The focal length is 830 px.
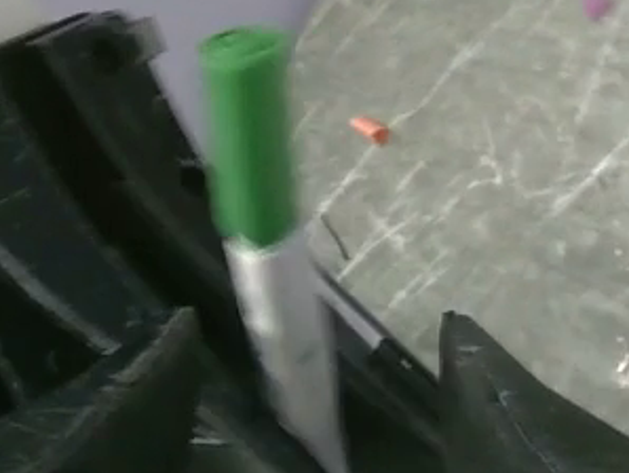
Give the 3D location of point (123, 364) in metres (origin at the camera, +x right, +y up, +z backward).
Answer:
(-0.027, -0.018, -0.117)

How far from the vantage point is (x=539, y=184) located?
18.27 inches

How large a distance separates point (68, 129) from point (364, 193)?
415mm

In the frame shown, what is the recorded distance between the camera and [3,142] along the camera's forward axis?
6.23 inches

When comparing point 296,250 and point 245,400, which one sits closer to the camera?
point 296,250

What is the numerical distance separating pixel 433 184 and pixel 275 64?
426 millimetres

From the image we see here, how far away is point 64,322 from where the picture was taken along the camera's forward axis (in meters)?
0.155

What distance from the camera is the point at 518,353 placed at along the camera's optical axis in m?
0.452

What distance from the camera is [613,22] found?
1.469ft

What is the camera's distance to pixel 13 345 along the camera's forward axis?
0.169 meters

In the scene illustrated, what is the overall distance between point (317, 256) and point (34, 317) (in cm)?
43.7

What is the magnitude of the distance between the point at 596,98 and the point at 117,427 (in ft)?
1.323

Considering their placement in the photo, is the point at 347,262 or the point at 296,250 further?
the point at 347,262

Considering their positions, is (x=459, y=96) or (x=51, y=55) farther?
(x=459, y=96)

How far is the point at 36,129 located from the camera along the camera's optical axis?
0.543 ft

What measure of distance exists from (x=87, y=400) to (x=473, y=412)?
1.88 inches

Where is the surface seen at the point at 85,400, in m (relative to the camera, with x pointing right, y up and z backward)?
(-0.028, -0.020, -0.102)

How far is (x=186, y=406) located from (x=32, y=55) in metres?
0.083

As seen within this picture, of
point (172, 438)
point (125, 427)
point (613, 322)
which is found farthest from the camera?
point (613, 322)

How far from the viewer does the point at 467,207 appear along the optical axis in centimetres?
50.2

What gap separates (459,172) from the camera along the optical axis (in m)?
0.513

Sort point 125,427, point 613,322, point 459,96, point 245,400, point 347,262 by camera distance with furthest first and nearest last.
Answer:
1. point 347,262
2. point 459,96
3. point 613,322
4. point 245,400
5. point 125,427

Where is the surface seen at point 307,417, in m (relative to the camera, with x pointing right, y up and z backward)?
(-0.001, -0.032, -0.148)
